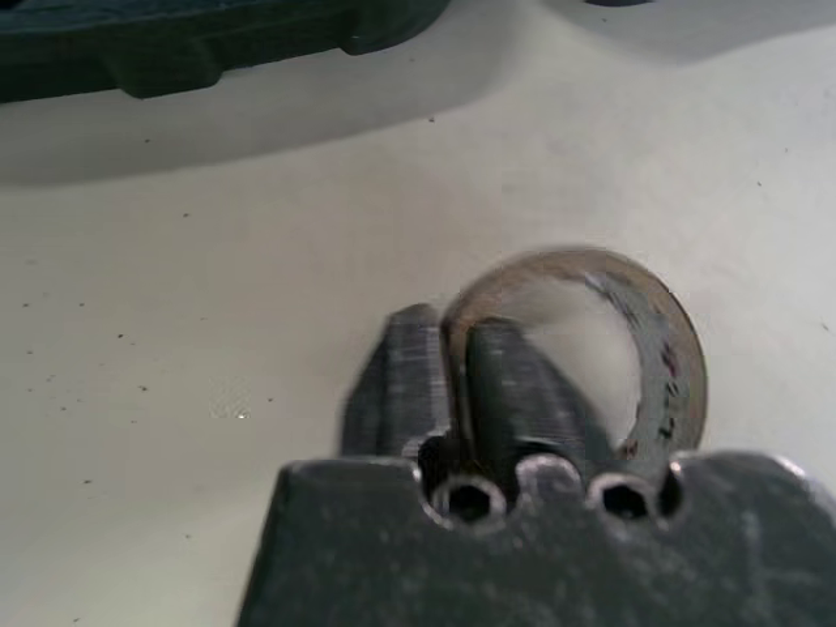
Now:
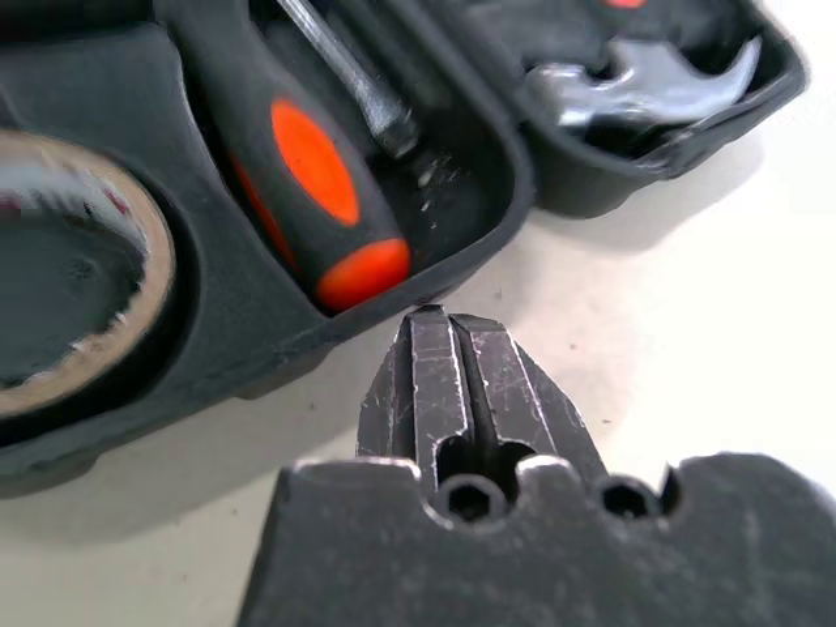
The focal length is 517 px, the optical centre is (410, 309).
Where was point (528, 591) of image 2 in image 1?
on the gripper
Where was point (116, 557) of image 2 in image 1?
out of view
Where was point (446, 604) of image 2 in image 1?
on the gripper
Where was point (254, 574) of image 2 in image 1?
on the gripper
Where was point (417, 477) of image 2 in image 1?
on the gripper
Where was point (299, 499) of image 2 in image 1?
on the gripper
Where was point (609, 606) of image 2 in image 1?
on the gripper
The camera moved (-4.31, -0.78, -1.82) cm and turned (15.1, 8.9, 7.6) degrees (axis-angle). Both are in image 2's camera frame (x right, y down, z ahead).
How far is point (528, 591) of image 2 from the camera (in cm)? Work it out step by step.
Same point in image 1: it moves with the camera, so can't triangulate
Depth by eye ≈ 3.9 cm
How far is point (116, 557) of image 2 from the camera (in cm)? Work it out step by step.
Same point in image 1: out of view, so can't triangulate
Depth by eye ≈ 10.3 cm
